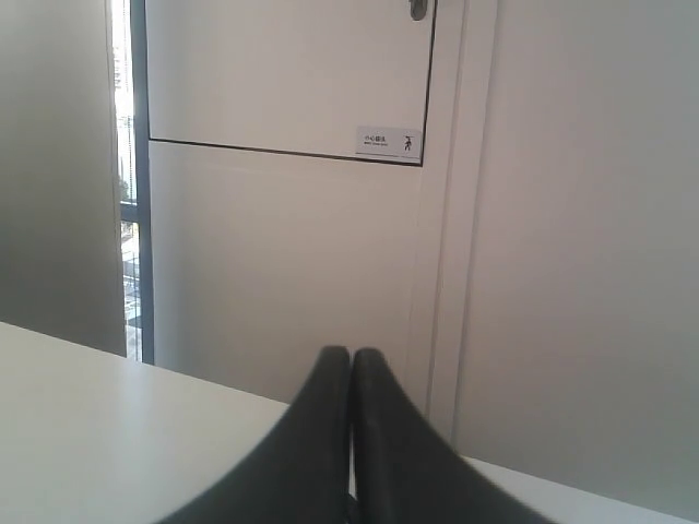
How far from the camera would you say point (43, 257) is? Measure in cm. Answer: 158.4 cm
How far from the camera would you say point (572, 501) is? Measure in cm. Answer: 68.5 cm
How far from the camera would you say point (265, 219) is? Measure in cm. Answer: 138.1 cm
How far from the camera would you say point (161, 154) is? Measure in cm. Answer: 149.2 cm
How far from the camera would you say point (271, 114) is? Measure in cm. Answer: 130.9 cm
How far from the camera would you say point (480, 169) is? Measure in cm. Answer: 108.1 cm
